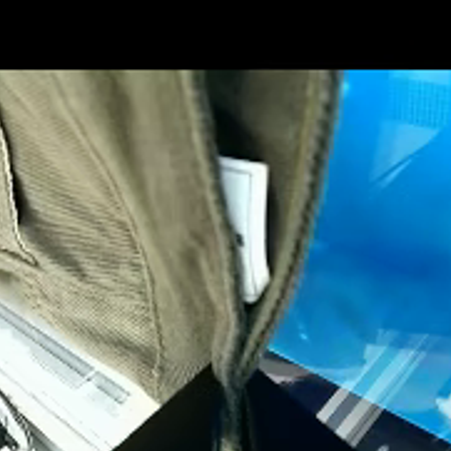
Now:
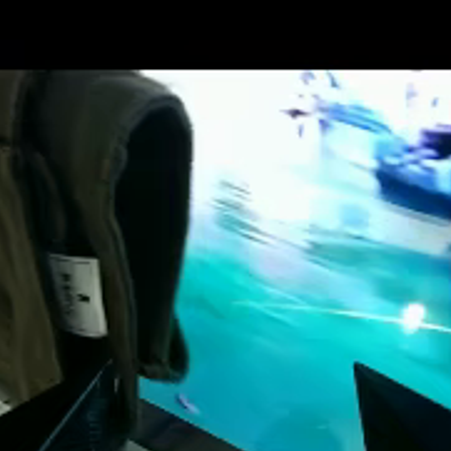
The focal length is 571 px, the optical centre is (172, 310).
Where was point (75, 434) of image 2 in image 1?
on the gripper
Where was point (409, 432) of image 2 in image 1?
on the gripper
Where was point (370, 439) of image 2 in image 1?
on the gripper
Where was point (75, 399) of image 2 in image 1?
on the gripper
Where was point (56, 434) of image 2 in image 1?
on the gripper
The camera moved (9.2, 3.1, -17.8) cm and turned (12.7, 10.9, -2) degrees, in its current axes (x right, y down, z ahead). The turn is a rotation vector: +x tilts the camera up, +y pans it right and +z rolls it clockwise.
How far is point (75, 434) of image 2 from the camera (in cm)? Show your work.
Match in image 1: it moves with the camera, so can't triangulate
Depth by eye ≈ 13.9 cm
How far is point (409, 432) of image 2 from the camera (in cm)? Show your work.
Match in image 1: it moves with the camera, so can't triangulate
Depth by eye ≈ 12.7 cm
